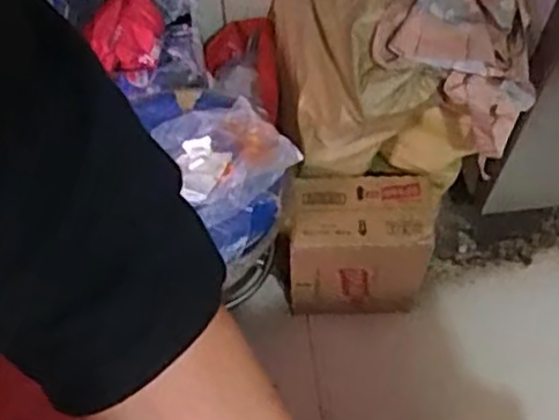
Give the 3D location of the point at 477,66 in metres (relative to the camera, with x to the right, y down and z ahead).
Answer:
(0.257, -0.186, 1.002)

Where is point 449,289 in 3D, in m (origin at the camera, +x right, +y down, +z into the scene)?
(0.337, 0.158, 1.517)

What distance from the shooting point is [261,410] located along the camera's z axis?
0.41 metres

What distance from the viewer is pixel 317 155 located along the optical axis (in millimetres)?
1234

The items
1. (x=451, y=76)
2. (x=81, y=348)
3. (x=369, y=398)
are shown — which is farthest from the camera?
(x=369, y=398)

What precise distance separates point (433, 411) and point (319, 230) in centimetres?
46.5

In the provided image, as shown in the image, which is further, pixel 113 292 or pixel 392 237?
pixel 392 237

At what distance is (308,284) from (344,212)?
6.78 inches

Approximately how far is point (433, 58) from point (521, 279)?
2.116ft

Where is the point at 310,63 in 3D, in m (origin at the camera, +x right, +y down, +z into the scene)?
(0.049, -0.236, 1.246)

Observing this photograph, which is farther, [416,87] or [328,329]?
[328,329]

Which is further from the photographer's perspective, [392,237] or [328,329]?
[328,329]

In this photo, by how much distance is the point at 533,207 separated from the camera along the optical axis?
4.930 ft

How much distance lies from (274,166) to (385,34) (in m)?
0.26

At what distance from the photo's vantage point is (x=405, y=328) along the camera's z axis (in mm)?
1500

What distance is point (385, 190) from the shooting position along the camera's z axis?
128.0 cm

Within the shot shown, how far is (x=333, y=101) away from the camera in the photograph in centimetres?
114.8

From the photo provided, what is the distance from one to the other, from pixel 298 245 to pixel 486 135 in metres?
0.34

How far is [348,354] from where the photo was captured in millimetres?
1500

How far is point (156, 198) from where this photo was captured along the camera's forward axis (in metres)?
0.35

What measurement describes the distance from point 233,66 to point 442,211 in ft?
1.73

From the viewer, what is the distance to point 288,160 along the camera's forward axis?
3.840ft

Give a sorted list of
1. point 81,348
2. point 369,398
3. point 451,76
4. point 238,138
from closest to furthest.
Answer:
point 81,348
point 451,76
point 238,138
point 369,398
